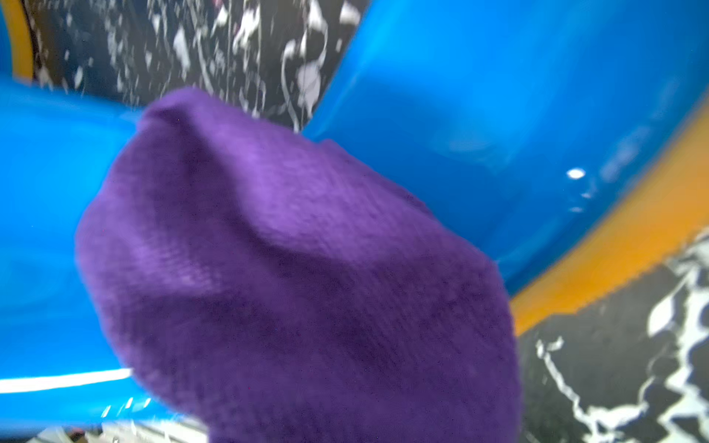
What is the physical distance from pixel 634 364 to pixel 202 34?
28.9cm

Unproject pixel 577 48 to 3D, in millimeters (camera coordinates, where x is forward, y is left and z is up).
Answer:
(100, -94, 66)

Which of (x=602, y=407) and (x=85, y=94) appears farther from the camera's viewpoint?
(x=85, y=94)

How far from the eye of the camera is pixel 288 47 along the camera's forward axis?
14.0 cm

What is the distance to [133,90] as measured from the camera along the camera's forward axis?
7.43 inches

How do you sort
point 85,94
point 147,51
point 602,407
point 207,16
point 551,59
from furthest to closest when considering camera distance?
point 85,94, point 147,51, point 207,16, point 602,407, point 551,59

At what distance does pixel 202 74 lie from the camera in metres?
0.16

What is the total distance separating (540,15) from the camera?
10.0cm

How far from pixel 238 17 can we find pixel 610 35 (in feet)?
0.59

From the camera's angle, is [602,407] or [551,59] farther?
[602,407]

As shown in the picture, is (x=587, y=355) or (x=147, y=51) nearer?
(x=587, y=355)

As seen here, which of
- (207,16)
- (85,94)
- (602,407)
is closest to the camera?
(602,407)

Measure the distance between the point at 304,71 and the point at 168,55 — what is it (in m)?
0.11

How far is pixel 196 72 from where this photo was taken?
0.544 feet

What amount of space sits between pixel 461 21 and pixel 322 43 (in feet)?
0.22

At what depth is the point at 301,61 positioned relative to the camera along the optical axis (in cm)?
14.0

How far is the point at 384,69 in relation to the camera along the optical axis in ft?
0.41

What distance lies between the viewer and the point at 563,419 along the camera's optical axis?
13.3 cm

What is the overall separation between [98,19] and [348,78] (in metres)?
0.21

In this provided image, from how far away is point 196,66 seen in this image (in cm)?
16.5

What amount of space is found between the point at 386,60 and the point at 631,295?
5.95 inches

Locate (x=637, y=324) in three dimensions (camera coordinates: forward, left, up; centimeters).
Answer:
(11.2, -13.3, -4.3)

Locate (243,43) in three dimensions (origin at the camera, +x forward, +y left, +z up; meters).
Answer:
(0.149, 0.061, 0.101)
